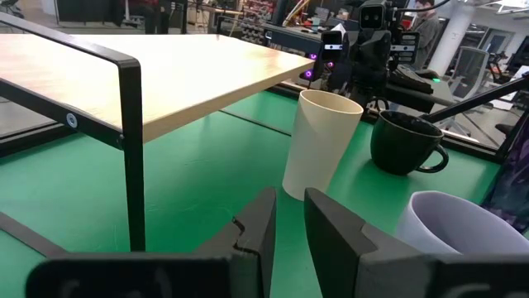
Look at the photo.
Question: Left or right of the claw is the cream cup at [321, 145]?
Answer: The answer is right.

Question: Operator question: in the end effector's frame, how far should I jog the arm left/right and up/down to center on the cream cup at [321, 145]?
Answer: It's 2.1in to the right and 1.7in down in the gripper's frame.

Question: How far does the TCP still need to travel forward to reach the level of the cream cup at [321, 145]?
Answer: It's 7.7in.

